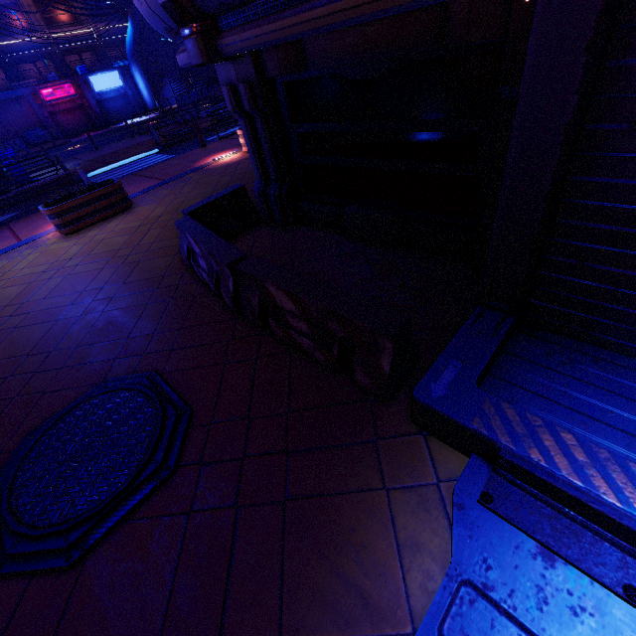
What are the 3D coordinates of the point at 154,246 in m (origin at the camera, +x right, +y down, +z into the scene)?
(-3.89, -1.69, 7.56)

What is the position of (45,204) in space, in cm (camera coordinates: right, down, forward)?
(-793, -331, 925)

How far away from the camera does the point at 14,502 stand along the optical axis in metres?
3.16

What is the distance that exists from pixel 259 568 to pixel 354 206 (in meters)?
5.31

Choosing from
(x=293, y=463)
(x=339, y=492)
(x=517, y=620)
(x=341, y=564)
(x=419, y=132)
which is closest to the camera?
(x=517, y=620)

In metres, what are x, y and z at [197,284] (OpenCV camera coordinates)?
(-2.23, -0.62, 5.88)

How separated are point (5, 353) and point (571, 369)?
8.03 metres

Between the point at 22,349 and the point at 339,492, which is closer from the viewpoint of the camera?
the point at 339,492

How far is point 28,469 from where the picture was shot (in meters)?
3.42

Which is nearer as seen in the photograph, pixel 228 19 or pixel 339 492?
pixel 339 492

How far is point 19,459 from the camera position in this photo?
3518mm

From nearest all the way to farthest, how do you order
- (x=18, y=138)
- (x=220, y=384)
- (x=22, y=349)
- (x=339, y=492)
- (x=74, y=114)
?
(x=339, y=492), (x=220, y=384), (x=22, y=349), (x=18, y=138), (x=74, y=114)

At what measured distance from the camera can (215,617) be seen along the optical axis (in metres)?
2.30

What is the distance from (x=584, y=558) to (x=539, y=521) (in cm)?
28

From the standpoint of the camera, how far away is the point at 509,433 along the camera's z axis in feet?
8.04

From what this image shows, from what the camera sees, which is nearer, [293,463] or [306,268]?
[293,463]

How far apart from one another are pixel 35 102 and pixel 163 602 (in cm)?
4760

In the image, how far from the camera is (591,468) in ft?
7.14

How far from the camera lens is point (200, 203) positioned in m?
6.58

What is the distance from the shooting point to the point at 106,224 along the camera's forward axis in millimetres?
9523

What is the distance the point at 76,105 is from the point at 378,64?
46342 millimetres

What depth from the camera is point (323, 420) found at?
3318 mm

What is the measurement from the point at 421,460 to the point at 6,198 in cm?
2089
